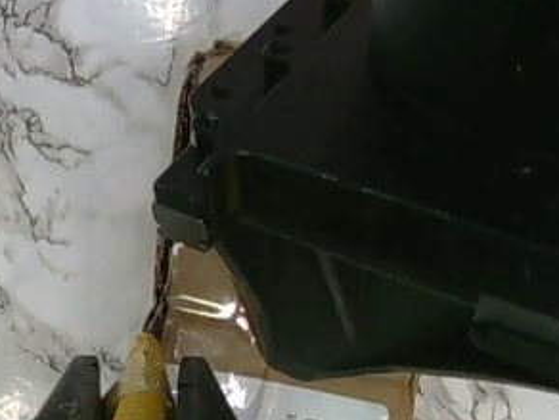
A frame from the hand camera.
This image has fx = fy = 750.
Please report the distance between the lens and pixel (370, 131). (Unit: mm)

100 millimeters, roughly.

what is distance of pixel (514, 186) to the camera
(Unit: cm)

Maybe 9.1 centimeters.

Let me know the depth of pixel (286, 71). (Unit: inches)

4.5 inches, roughly.

